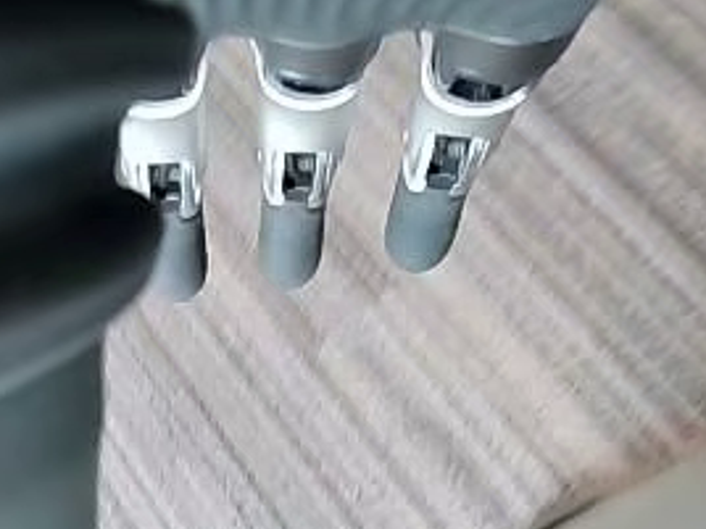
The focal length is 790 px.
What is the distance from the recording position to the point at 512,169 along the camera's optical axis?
0.622 metres

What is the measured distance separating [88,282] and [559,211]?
572 millimetres

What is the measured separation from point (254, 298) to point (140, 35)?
0.627 meters

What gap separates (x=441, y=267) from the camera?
630 mm

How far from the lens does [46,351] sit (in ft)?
0.193

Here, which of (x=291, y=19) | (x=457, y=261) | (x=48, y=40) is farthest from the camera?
(x=457, y=261)

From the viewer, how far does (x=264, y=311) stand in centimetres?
67.9

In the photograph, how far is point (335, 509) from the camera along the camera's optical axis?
0.635 metres

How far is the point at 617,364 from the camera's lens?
58.0 cm

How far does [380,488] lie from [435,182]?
0.494m

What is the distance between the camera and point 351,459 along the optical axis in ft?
2.086

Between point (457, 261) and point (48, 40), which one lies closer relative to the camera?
point (48, 40)

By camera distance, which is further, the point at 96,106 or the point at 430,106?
the point at 430,106

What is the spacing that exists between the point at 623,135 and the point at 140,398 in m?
0.451

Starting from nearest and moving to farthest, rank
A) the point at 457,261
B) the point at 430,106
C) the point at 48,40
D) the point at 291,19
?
the point at 48,40, the point at 291,19, the point at 430,106, the point at 457,261

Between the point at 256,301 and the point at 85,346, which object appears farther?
the point at 256,301

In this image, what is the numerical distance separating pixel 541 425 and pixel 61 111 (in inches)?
22.53

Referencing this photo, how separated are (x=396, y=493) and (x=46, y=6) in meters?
0.607

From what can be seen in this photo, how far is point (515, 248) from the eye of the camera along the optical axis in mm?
614

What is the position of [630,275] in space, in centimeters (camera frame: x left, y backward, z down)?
(-19.0, -58.5, 0.9)

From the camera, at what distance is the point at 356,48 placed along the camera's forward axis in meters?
0.136

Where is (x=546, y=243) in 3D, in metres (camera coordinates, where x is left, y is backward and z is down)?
(-0.139, -0.607, -0.013)

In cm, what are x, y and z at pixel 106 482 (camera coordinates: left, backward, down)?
(23.3, -71.4, 20.8)
